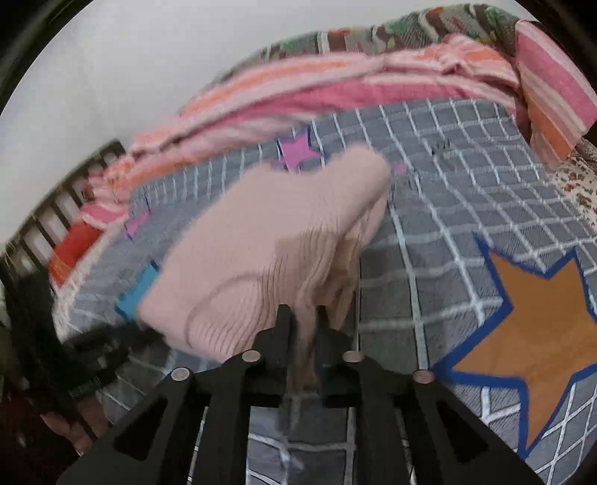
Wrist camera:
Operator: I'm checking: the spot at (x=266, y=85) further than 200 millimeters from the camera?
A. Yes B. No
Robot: A. Yes
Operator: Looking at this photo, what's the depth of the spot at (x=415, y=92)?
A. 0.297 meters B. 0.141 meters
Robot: A. 0.297 meters
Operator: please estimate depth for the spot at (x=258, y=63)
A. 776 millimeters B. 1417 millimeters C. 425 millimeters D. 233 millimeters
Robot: C. 425 millimeters
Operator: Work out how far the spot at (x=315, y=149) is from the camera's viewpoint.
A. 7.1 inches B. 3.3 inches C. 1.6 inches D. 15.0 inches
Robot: D. 15.0 inches
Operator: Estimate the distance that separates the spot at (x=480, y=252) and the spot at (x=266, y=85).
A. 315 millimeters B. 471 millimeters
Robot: B. 471 millimeters
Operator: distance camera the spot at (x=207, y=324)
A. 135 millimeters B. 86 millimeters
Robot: A. 135 millimeters
